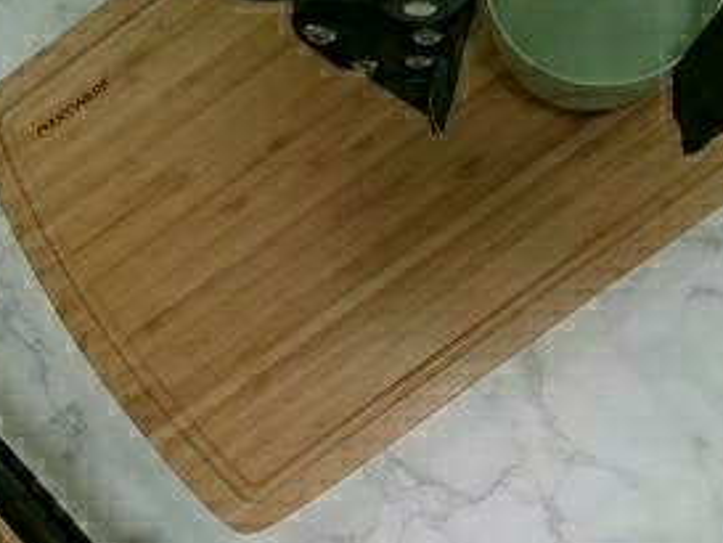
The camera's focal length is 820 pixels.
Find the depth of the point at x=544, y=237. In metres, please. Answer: 0.428
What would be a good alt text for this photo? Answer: A robot gripper hovers near a green bowl above a kitchen counter.
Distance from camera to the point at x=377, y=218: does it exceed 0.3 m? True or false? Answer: true
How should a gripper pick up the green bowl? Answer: Grip it gently by the rim and keep it level while lifting.
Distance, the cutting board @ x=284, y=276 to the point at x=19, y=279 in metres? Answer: 0.157
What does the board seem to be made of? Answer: Wood, probably bamboo
